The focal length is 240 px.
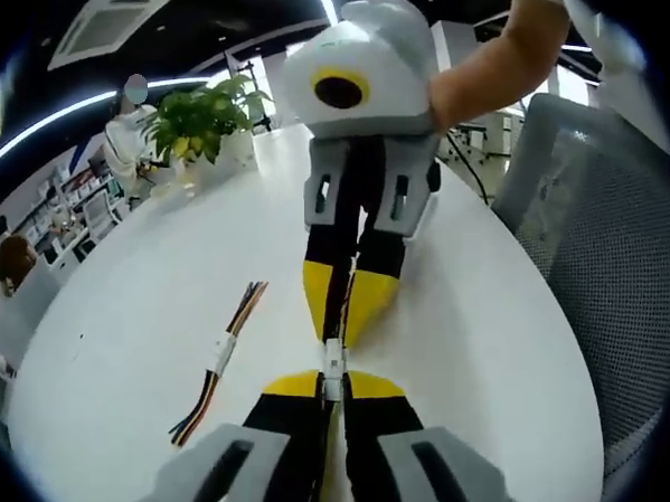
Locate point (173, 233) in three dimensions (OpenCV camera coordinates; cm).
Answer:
(-31.5, -3.9, 38.4)

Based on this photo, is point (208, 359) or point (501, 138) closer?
point (208, 359)

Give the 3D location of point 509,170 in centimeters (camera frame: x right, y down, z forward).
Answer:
(21.5, -10.3, 22.1)

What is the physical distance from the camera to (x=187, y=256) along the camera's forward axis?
293mm

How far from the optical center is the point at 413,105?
0.312 ft

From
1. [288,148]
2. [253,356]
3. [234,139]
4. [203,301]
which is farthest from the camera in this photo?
[288,148]

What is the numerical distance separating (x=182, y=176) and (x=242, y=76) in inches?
13.13

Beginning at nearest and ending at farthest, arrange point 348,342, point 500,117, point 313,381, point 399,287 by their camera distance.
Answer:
1. point 313,381
2. point 348,342
3. point 399,287
4. point 500,117

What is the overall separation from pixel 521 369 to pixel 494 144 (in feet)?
12.667

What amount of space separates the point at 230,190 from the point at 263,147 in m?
0.565

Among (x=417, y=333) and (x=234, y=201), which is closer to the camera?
(x=417, y=333)

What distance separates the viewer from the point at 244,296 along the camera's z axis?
20.4cm

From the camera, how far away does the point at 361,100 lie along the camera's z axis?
0.099 meters

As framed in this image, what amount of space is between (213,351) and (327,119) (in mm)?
185

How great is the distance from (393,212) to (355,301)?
2.06 inches

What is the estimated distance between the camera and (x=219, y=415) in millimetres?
115

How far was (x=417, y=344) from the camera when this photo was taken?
0.137 meters

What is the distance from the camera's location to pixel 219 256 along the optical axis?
271 mm

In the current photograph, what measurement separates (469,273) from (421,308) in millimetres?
58

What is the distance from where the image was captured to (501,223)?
0.220 metres

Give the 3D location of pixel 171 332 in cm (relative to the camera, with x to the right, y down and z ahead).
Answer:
(-16.1, 7.8, 18.1)

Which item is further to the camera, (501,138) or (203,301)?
(501,138)

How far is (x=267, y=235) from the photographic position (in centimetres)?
28.7
